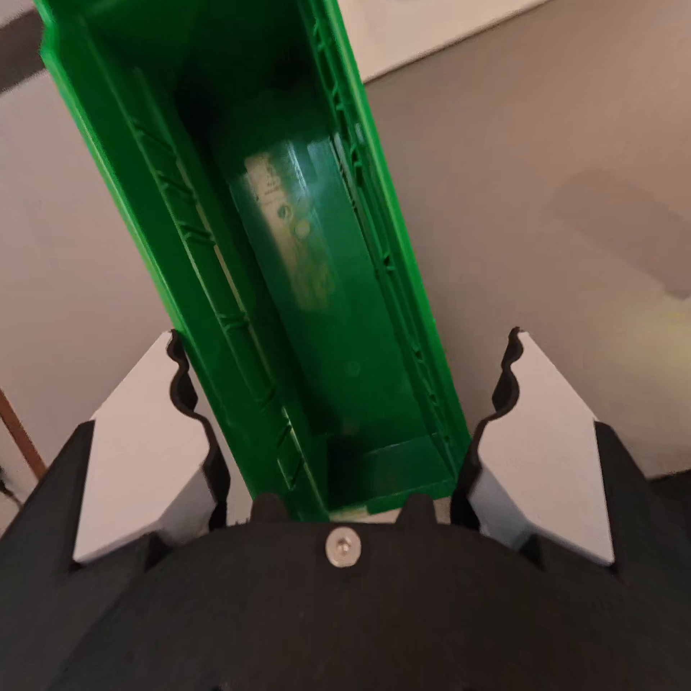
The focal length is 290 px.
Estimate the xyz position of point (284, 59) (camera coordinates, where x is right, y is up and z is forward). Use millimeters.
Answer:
(-36, 167, 169)

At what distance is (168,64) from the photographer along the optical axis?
0.152 metres

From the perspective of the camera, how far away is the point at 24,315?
31.8cm

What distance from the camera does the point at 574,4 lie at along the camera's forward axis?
23.4 centimetres

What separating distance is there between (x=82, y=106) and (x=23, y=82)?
304mm

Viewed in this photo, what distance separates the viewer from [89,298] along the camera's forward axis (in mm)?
309

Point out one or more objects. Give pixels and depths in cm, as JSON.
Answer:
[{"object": "beige-grey tabletop", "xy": [523, 224], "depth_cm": 26.6}, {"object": "pale wall", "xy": [411, 30], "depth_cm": 24.2}]

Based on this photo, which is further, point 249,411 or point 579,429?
point 249,411

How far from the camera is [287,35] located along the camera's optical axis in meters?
0.157

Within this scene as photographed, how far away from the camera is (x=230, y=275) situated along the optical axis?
0.168m

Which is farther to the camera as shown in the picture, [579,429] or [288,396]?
[288,396]

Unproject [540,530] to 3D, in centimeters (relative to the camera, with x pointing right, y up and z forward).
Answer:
(3.7, -3.5, 5.5)

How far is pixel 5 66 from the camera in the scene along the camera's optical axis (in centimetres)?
27.3

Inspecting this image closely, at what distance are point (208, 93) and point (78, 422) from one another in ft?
1.218

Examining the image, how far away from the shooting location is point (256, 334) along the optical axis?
6.88 inches

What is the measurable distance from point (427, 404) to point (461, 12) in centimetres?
31.8

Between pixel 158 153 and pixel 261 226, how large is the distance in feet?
0.217

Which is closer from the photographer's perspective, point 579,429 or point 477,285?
point 579,429
